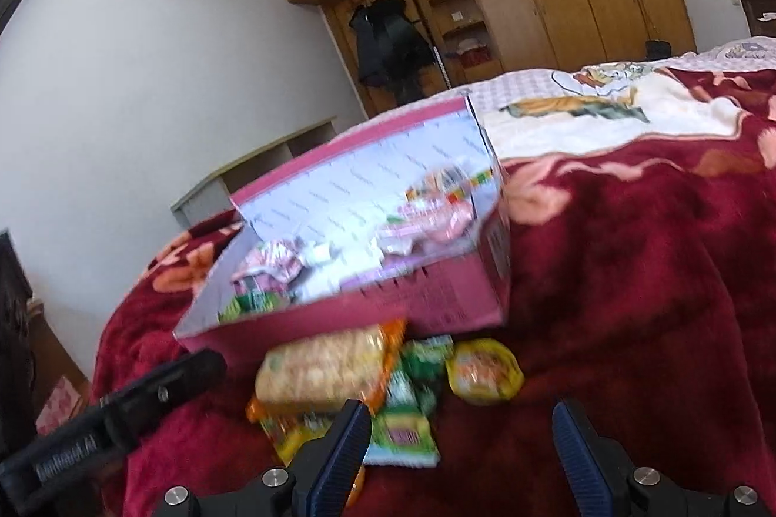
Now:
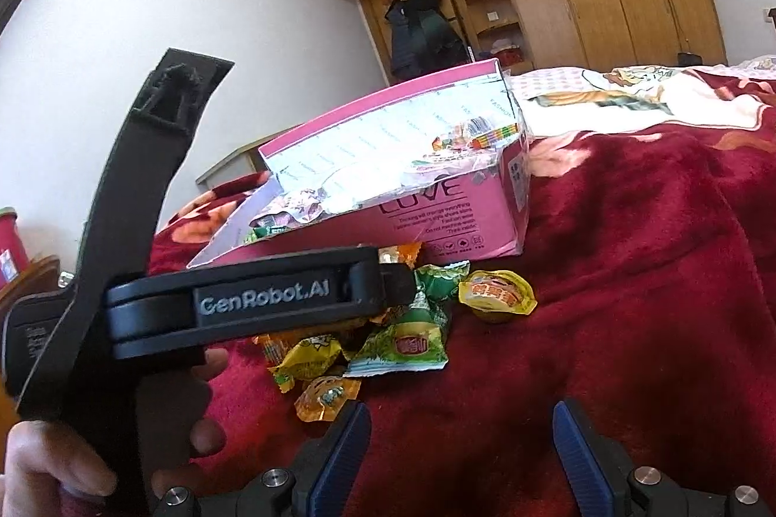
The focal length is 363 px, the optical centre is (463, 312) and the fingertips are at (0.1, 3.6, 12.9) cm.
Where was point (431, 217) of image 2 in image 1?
[413, 296]
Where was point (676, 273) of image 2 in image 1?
[661, 353]
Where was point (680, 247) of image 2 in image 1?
[665, 322]
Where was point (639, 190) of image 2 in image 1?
[622, 245]
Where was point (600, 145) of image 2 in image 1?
[579, 184]
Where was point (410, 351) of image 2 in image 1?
[402, 440]
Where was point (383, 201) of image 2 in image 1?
[364, 283]
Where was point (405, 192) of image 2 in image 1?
[386, 274]
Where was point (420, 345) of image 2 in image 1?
[411, 436]
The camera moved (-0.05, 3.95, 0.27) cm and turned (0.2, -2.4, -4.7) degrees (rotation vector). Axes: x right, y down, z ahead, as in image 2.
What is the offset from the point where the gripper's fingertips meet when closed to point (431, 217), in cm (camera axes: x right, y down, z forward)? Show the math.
In image 1: (413, 296)
Lens distortion: small
With the camera's turn undone = (413, 296) rotated by (-0.2, 2.4, 4.7) degrees = (430, 294)
Shift in y = 294 − 217 = 77 px
Pixels from centre = 294 − 312 = -18 px
Depth = (focal length × move down − pixels from centre × move ahead) / shift = (363 × 3.95 − (-18) × 0.27) / 77 = (1433.85 − (-4.86)) / 77 = 1438.71 / 77 = 18.7 cm
Right of the camera = (x − centre x) × depth / focal length = (431 − 463) × 18.7 / 363 = -1.6 cm
Down from the camera = (y − centre y) × depth / focal length = (217 − 312) × 18.7 / 363 = -4.9 cm
Offset = (right, down, depth) − fingertips = (-1.6, -4.9, 18.7) − (0.1, 3.6, 12.9) = (-1.7, -8.5, 5.8) cm
Would the fingertips close on that exact spot? no
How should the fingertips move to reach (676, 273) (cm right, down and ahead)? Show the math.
In image 1: (661, 353)
Lens distortion: too large to triangulate
Estimated depth ≈ 12.7 cm
Right of the camera ≈ 8.5 cm
Down from the camera ≈ -1.6 cm
Offset = (right, down, depth) − fingertips = (8.5, -1.6, 12.7) − (0.1, 3.6, 12.9) = (8.4, -5.2, -0.2) cm
Would the fingertips close on that exact spot? no
